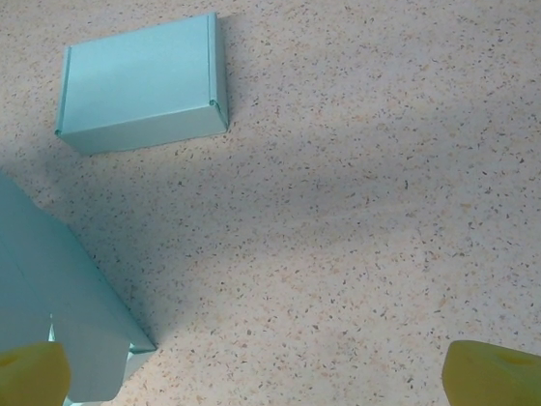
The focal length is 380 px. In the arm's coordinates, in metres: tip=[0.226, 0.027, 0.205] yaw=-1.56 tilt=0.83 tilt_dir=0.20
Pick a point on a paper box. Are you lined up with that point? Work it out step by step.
Paper box: at (26, 264)
Where the gripper would land, going straight down: (306, 358)
Error right in the picture ≈ -0.130 m
Error up in the picture ≈ 0.045 m
Picture right, in the arm's axes = (cos(yaw), sin(yaw)) = (cos(-1.56), sin(-1.56)) = (0.011, -1.000)
Picture up, in the arm's axes = (-sin(yaw), cos(yaw)) = (1.000, 0.011)
Move = error right * picture right + error up * picture up = -0.130 * (0.011, -1.000) + 0.045 * (1.000, 0.011) = (0.044, 0.130) m
New position = tip + move = (0.226, 0.027) + (0.044, 0.130) = (0.270, 0.157) m
Distance to move = sqrt(0.044^2 + 0.130^2) = 0.137 m
Lined up (within 0.02 m)? 0.137 >= 0.02, so no
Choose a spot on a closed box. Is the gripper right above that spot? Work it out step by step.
Closed box: at (142, 83)
Where the gripper would land, going straight down: (306, 358)
Error right in the picture ≈ -0.129 m
Error up in the picture ≈ 0.229 m
Picture right, in the arm's axes = (cos(yaw), sin(yaw)) = (cos(-1.56), sin(-1.56)) = (0.011, -1.000)
Picture up, in the arm's axes = (-sin(yaw), cos(yaw)) = (1.000, 0.011)
Move = error right * picture right + error up * picture up = -0.129 * (0.011, -1.000) + 0.229 * (1.000, 0.011) = (0.228, 0.132) m
New position = tip + move = (0.226, 0.027) + (0.228, 0.132) = (0.454, 0.159) m
Distance to move = sqrt(0.228^2 + 0.132^2) = 0.263 m
Lined up (within 0.02 m)? 0.263 >= 0.02, so no
